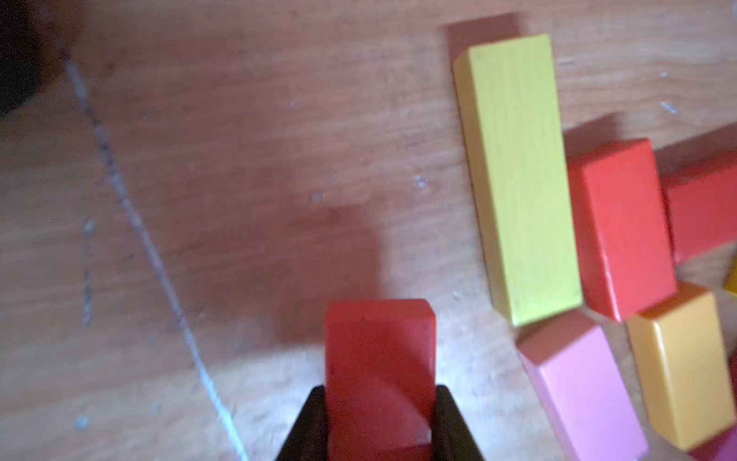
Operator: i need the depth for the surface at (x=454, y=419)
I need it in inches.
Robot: 3.1 in
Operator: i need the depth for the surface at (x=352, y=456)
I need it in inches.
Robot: 3.4 in
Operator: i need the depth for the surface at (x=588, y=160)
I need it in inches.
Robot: 4.1 in
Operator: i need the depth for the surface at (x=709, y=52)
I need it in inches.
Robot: 4.6 in
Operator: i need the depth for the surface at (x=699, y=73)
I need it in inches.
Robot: 4.7 in
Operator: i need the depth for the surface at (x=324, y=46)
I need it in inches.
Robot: 4.0 in
